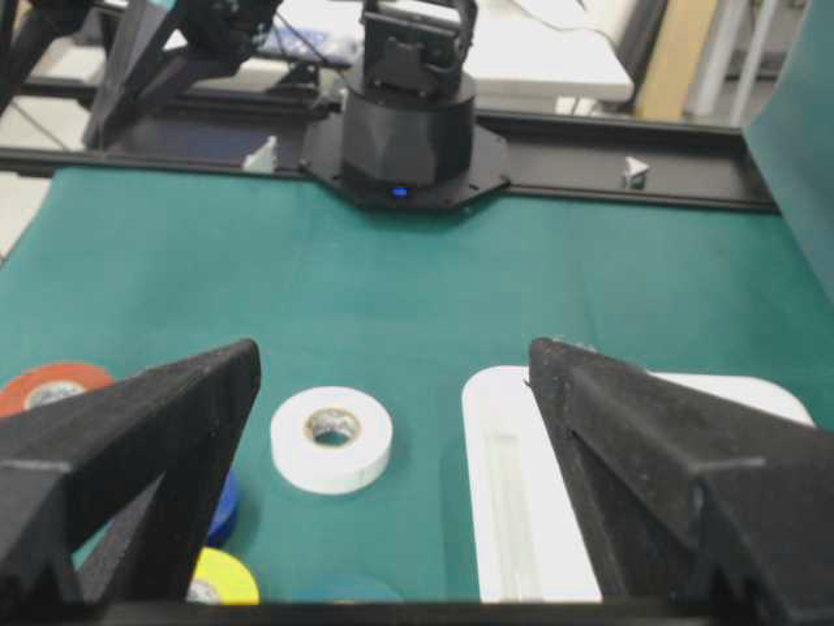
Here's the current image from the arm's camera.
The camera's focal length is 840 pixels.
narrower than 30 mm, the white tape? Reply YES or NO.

NO

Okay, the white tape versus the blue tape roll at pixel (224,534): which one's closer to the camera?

the blue tape roll

